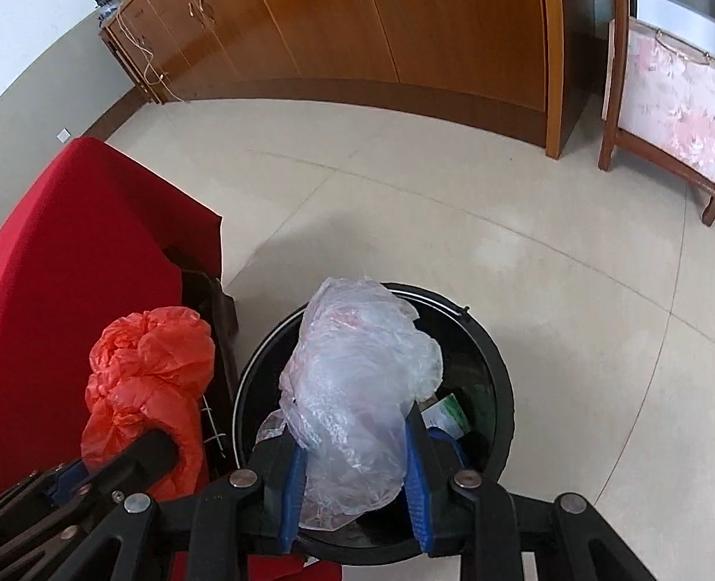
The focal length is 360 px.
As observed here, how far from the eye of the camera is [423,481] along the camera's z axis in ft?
0.25

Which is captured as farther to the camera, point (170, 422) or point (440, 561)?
point (440, 561)

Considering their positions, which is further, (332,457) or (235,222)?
(235,222)

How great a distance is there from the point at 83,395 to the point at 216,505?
236 millimetres

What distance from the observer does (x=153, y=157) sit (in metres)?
1.35

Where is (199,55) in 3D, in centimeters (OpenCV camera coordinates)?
(-66.6, -102.7, 117.9)

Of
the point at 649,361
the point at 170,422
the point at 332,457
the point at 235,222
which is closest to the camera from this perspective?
the point at 332,457

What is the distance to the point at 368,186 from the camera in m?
0.77

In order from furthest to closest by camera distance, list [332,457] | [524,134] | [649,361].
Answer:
[524,134]
[649,361]
[332,457]

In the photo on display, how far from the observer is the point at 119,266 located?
13.25 inches

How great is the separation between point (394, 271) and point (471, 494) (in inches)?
22.35

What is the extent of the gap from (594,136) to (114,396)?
3.202 feet

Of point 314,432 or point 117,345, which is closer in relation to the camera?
point 314,432

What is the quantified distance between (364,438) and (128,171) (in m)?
0.52

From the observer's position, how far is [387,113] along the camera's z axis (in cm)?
91.9

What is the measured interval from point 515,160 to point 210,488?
805 mm

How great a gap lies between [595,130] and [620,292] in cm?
47.8

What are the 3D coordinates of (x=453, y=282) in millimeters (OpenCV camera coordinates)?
(161, -15, 584)

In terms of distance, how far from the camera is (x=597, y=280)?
19.86 inches

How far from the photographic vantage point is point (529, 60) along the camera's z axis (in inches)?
20.60

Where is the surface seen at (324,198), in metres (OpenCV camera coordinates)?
(-0.075, -0.208, 0.790)

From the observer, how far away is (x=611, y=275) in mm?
501

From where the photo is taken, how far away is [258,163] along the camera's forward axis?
0.97 metres
